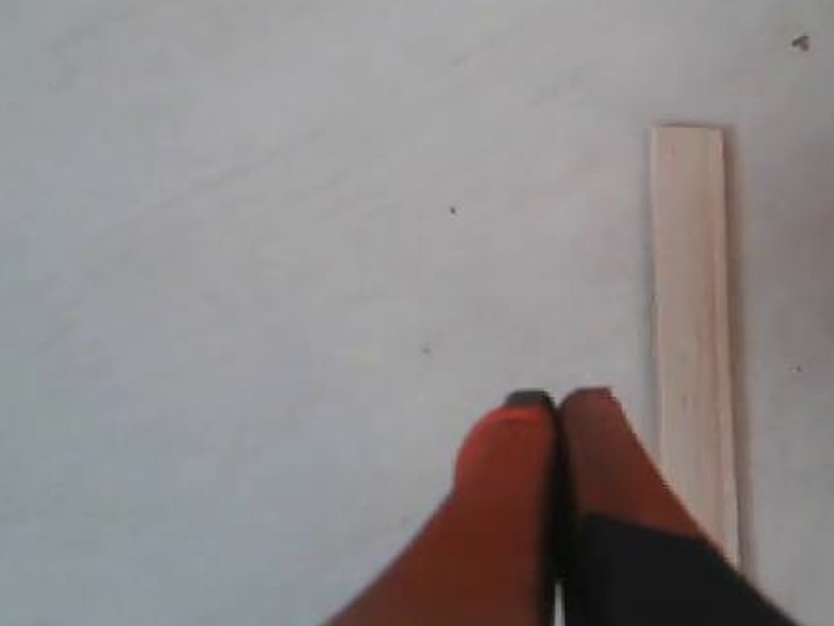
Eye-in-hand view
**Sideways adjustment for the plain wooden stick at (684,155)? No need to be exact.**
To line the gripper up with the plain wooden stick at (684,155), it needs to move 3 cm right.

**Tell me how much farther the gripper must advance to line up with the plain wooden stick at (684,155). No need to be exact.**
To be level with the plain wooden stick at (684,155), the gripper must still advance 12 cm.

